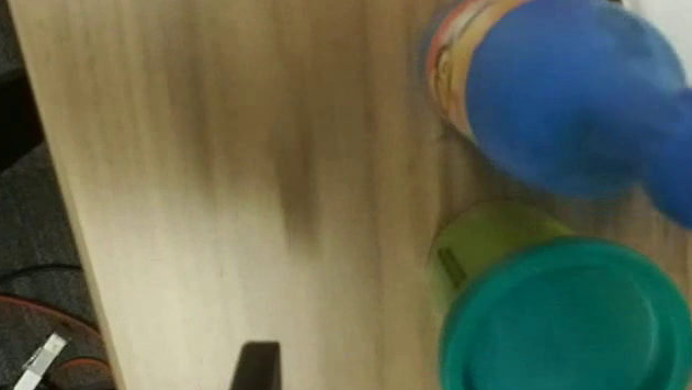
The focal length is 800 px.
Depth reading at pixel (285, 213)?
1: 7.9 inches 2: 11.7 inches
1: 7.9 inches
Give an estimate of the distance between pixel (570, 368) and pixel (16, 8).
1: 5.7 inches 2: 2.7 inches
1: 5.7 inches
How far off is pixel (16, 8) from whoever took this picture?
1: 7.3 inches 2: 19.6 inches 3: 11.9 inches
1: 7.3 inches
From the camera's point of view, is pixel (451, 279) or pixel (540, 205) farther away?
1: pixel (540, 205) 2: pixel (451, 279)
1: pixel (540, 205)
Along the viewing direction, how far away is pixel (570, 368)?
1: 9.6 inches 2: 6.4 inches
2: 6.4 inches
